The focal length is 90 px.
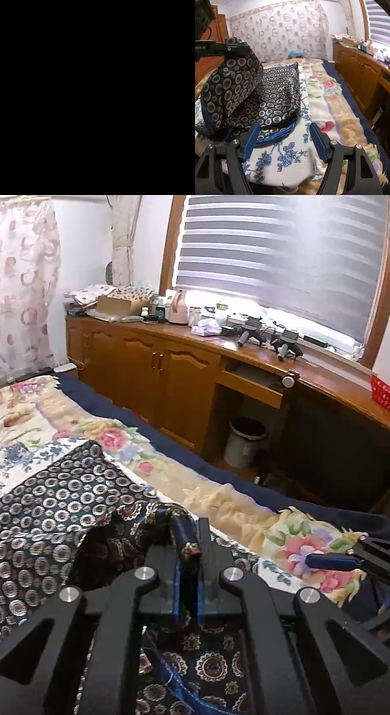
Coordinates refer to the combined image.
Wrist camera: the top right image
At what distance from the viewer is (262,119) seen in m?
0.182

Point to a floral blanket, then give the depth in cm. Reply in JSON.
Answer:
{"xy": [336, 105], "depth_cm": 57.5}

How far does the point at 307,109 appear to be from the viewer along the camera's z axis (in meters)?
0.208

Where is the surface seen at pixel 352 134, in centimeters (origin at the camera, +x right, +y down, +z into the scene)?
(31.6, 18.5, 38.2)

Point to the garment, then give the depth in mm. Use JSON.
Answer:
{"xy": [231, 84], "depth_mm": 142}

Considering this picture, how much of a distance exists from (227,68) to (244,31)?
235.0 centimetres

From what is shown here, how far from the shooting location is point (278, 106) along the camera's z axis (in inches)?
8.22

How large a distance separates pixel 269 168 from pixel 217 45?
21.2cm

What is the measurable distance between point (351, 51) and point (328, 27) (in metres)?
0.926

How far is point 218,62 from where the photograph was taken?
3.178ft

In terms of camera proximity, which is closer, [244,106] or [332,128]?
[244,106]

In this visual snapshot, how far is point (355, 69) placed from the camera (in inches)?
43.98

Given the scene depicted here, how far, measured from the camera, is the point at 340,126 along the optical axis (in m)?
0.431

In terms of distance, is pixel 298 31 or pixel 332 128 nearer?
pixel 332 128

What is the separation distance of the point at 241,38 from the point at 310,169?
256.2 centimetres

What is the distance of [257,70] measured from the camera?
198mm

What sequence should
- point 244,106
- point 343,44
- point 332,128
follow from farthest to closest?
point 343,44 → point 332,128 → point 244,106

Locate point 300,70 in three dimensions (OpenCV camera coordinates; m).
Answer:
(0.037, -0.113, 0.380)

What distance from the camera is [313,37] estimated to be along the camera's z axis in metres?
1.714
